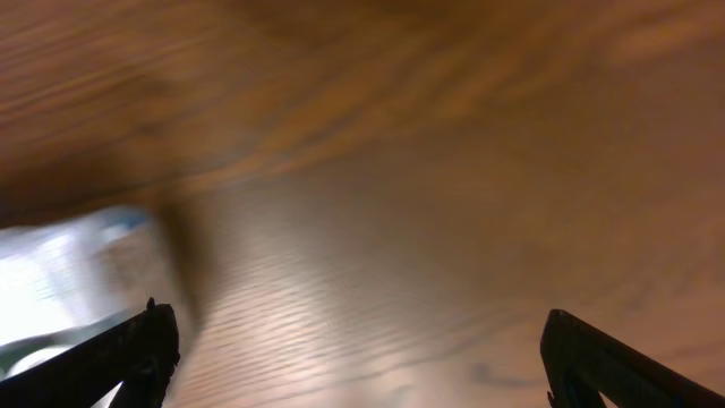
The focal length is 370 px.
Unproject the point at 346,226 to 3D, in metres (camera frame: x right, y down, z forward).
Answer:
(-0.009, 0.016, 0.243)

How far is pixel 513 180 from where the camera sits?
0.24 meters

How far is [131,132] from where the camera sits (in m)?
0.22

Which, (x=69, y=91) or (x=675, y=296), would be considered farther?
(x=675, y=296)

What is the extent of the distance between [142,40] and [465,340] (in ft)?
0.94

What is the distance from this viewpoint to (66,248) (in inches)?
9.24

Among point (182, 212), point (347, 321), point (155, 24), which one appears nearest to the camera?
point (155, 24)

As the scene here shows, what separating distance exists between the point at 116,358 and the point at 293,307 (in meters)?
0.19

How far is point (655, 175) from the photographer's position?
24.8cm

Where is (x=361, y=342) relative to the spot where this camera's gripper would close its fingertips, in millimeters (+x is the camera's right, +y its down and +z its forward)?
(2, 66, 169)

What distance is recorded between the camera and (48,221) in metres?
0.23

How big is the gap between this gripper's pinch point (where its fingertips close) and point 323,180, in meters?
0.15

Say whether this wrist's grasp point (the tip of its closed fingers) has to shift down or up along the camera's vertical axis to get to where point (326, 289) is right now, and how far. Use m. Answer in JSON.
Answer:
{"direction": "down", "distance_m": 0.025}

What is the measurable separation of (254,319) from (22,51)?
0.689 ft

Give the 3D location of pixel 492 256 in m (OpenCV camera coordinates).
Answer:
(0.092, 0.038, 0.254)

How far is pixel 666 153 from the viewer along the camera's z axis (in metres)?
0.24

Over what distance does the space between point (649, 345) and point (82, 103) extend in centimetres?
42.7

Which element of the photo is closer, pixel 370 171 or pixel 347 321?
pixel 370 171

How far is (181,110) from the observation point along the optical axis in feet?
0.72

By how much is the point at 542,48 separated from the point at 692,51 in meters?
0.10

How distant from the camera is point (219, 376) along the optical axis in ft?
0.86

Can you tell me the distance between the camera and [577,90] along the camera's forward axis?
0.23 metres

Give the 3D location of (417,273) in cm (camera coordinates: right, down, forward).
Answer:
(4.0, 4.9, 25.4)

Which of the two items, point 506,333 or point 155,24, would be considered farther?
point 506,333

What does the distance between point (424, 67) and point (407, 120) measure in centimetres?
3.3

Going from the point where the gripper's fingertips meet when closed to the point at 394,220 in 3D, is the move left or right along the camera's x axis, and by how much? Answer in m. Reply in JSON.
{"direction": "right", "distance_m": 0.024}

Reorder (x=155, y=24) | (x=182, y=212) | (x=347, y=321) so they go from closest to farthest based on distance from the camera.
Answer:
(x=155, y=24) < (x=182, y=212) < (x=347, y=321)
